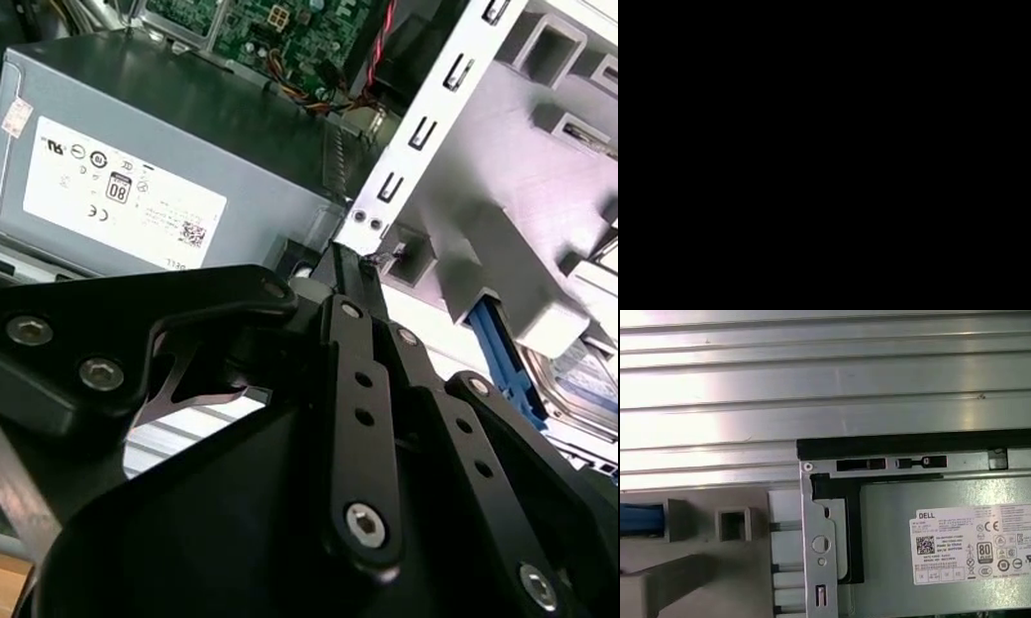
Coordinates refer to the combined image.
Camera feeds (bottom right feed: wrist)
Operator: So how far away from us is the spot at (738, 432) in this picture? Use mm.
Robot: 385 mm
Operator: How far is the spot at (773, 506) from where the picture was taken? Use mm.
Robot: 376 mm
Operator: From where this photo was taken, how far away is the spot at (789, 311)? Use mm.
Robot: 400 mm
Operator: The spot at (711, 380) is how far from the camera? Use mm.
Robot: 391 mm
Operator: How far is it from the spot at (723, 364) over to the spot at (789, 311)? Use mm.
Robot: 83 mm
